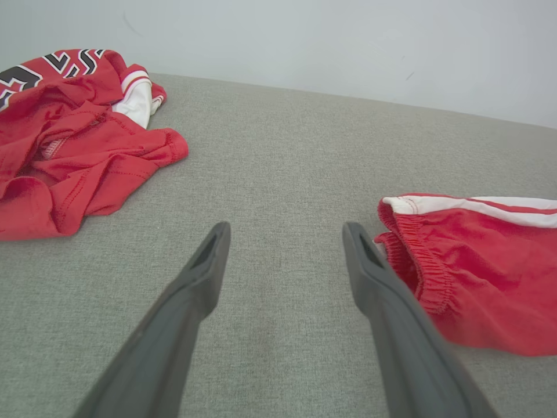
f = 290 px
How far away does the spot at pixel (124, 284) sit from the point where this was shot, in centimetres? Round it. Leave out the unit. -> 20
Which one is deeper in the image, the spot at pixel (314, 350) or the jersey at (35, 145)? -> jersey at (35, 145)
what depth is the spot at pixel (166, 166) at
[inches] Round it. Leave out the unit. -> 11
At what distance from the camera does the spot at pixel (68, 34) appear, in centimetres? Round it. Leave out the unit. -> 51
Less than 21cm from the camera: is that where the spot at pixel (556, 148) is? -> No
